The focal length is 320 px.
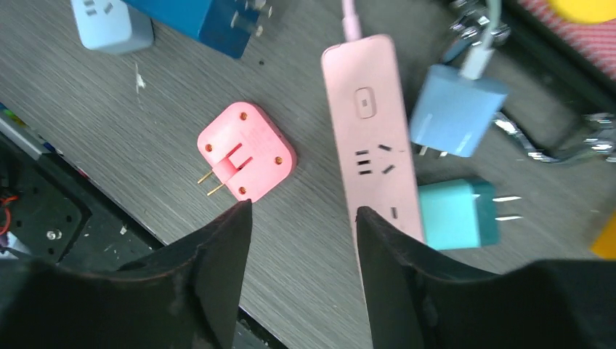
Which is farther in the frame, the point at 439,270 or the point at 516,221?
the point at 516,221

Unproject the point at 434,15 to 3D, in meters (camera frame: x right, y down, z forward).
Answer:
(0.080, -0.103, 0.201)

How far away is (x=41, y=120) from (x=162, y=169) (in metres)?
0.125

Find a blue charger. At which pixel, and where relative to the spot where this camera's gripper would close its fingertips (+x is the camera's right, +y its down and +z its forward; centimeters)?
[456,109], offset (8.6, -5.4, 2.7)

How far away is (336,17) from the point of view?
8.39 inches

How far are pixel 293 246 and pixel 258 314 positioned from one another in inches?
2.78

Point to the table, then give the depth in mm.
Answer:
(109,109), 260 mm

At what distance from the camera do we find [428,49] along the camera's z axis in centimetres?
20.5

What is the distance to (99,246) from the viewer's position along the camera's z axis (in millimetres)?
282

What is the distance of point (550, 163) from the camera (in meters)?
0.192

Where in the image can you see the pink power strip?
[374, 145]

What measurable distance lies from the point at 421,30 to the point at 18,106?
13.50 inches

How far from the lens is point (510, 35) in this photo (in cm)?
16.6

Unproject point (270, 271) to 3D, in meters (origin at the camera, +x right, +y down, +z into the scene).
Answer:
(-0.032, 0.078, 0.255)

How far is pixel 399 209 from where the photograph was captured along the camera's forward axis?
199mm

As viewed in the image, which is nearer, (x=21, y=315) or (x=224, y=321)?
(x=21, y=315)

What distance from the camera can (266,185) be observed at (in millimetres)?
226

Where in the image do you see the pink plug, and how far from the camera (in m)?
(245, 151), 0.225 m

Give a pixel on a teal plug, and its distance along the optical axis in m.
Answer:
(457, 214), 0.194 m

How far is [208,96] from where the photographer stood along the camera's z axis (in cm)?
24.1

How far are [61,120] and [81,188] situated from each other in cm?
6.2

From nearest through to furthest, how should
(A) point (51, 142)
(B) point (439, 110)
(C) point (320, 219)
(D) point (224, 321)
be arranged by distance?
(D) point (224, 321) < (B) point (439, 110) < (C) point (320, 219) < (A) point (51, 142)
